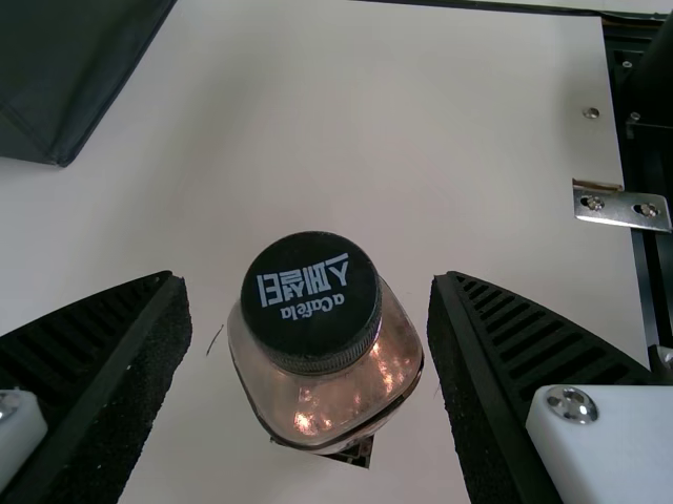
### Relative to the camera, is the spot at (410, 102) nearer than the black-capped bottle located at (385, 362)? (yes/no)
no

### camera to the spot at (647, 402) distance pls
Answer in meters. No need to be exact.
0.07 m

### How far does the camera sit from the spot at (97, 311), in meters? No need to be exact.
0.10 m

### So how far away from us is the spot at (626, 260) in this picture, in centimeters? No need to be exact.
30 cm

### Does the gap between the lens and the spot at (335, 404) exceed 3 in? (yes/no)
yes

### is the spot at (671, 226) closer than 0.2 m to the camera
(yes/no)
no

